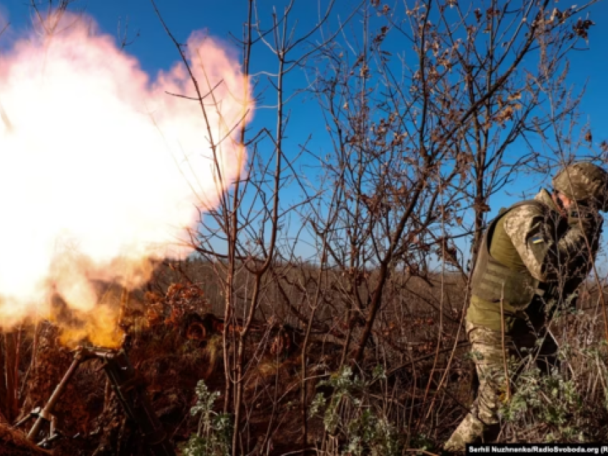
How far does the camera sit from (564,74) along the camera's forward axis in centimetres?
366

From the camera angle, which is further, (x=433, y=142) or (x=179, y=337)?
(x=179, y=337)

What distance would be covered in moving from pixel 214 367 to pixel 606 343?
511 cm

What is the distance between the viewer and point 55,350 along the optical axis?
3680 mm

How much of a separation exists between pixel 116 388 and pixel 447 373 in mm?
2042

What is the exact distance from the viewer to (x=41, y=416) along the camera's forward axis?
2.85m

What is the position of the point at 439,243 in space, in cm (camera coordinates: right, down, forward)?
(121, 14, 426)

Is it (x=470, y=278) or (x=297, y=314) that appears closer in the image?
(x=470, y=278)

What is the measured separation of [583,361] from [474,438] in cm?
101

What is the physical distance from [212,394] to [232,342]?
0.31 m

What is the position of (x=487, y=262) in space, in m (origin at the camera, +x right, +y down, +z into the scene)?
(1.39, 0.26, 3.62)

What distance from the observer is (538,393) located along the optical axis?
227 centimetres

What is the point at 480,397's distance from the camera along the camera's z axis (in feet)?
10.3

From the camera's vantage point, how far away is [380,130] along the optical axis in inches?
170

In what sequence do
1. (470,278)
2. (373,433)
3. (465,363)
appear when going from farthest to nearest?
(465,363) → (470,278) → (373,433)

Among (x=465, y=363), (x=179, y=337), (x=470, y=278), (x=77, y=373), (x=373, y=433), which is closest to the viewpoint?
(x=373, y=433)

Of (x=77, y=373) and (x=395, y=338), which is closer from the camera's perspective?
(x=395, y=338)

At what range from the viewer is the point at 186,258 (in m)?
4.44

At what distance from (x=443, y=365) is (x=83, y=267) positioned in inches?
156

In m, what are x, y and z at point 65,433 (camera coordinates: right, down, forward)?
(-1.61, 1.39, 3.23)

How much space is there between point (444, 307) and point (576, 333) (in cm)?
239

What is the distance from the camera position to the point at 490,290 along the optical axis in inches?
141

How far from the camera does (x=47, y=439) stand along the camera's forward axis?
2785 millimetres
